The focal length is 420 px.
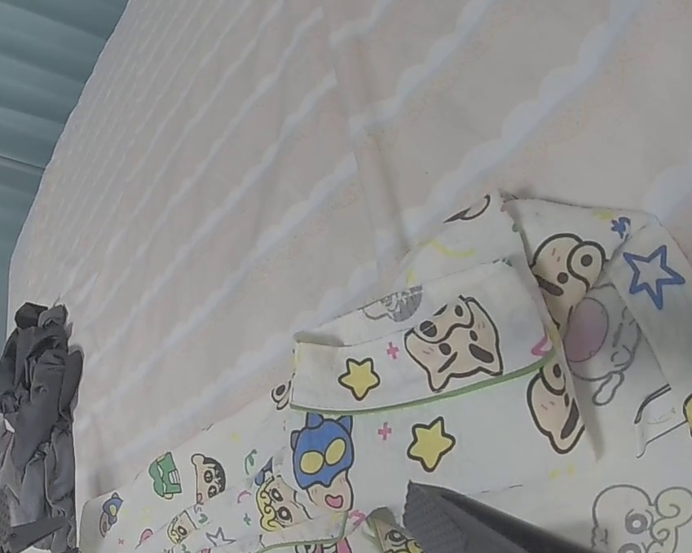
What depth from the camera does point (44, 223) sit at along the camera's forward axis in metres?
0.983

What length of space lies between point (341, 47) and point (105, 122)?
2.276 feet

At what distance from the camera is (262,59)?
399mm

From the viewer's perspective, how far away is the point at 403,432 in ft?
0.661

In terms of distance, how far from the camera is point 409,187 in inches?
10.26

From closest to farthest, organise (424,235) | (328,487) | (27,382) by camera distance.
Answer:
(328,487) → (424,235) → (27,382)

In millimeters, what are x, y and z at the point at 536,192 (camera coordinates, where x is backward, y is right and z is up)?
(-217, 98, 41)

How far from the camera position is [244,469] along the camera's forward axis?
28.7cm

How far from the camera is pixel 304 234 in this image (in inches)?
12.32

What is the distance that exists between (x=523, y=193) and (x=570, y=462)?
0.417 ft

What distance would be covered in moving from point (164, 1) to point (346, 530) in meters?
0.888

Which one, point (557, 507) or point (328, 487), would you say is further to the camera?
point (328, 487)

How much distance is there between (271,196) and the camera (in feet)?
1.135

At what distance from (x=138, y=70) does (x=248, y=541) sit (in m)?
0.795

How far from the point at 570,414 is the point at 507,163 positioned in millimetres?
129

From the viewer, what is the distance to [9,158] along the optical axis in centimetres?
125.4

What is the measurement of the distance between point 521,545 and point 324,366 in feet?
0.583

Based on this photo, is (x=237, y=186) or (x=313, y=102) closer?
(x=313, y=102)

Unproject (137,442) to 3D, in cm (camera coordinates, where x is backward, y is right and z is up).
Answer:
(-40.0, -21.6, -18.4)

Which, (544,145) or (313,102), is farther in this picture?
(313,102)

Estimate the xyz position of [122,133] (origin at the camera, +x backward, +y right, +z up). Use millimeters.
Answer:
(-660, -382, 263)

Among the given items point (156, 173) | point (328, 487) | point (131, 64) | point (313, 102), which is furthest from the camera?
point (131, 64)

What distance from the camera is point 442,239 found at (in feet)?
0.662
